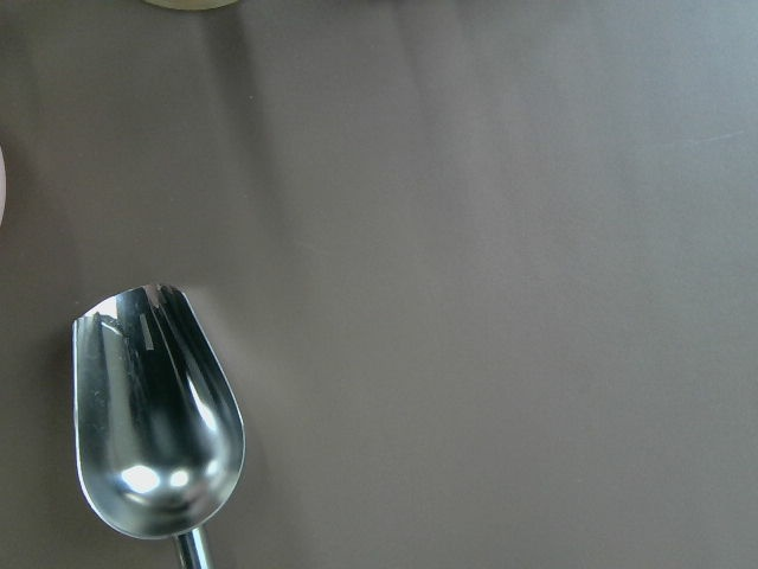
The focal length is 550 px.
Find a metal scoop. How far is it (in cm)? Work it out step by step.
Location: (156, 411)
Edge pixels: (157, 284), (161, 537)
Size in pixels = √((161 − 157)² + (537 − 284)²) = 253 px
Physical size ≈ 14.8 cm
Depth = focal length × physical size ÷ size in pixels = 550 × 14.8 ÷ 253 = 32.2 cm
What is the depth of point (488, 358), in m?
0.363
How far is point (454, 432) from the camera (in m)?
0.362
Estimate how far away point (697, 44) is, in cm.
36.9
